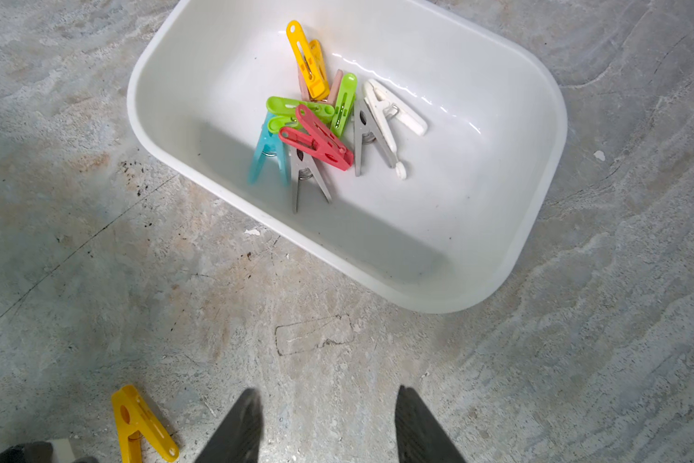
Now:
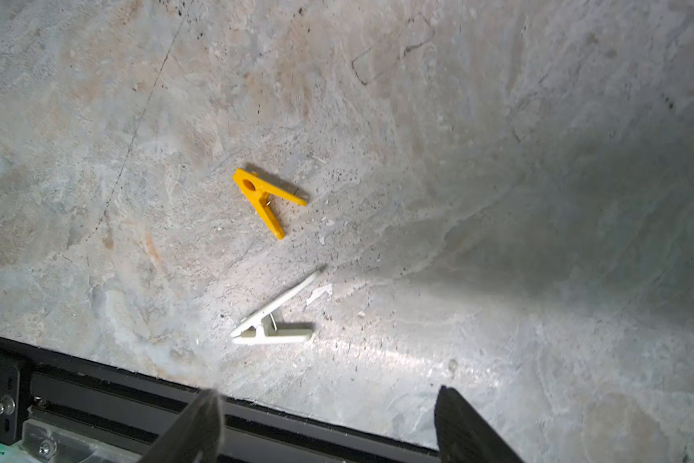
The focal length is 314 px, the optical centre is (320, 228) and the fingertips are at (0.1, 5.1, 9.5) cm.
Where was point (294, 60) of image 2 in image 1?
[226, 297]
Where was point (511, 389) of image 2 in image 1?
out of view
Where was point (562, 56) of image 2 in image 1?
[447, 417]
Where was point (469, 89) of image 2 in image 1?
[366, 408]
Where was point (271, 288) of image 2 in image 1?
out of view
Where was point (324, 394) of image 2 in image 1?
out of view
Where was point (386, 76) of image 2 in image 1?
[301, 356]
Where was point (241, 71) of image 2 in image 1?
[172, 280]
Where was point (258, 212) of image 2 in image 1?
[122, 448]
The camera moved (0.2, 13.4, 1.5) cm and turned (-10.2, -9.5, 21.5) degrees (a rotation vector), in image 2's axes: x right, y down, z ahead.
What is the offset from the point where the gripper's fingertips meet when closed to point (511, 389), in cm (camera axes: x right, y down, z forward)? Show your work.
In image 1: out of view, so can't triangulate
Depth: about 19.7 cm
Right of the camera: about 11.9 cm
Down from the camera: about 9.4 cm
Offset = (right, down, depth) - fingertips = (11.9, 9.4, 19.7) - (0.1, 5.1, 9.5) = (11.8, 4.3, 10.2) cm
Between the fingers? no
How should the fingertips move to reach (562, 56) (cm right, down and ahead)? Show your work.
In image 1: (447, 417)
Lens distortion: small, but non-square pixels can throw off triangulation
Depth: about 19.2 cm
Right of the camera: about 14.8 cm
Down from the camera: about -9.8 cm
Offset = (right, down, depth) - fingertips = (14.8, -9.8, 19.2) - (0.1, 5.1, 9.5) = (14.7, -14.9, 9.7) cm
Between the fingers? no
